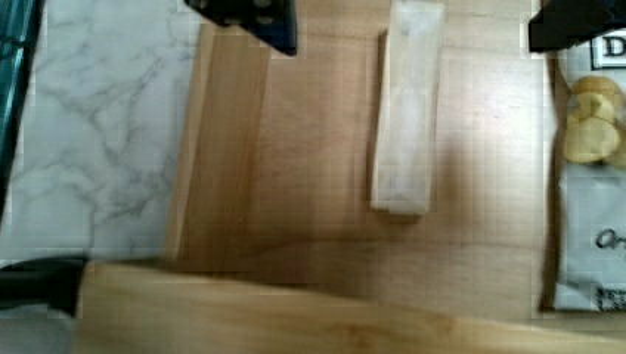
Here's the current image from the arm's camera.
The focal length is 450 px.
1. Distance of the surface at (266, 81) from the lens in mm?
296 mm
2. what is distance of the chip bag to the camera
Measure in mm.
232 mm
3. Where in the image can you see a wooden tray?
(222, 148)
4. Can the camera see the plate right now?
no
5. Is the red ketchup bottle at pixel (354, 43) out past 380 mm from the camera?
I can't answer that: there isn't a red ketchup bottle in the photo.
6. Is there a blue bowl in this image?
no
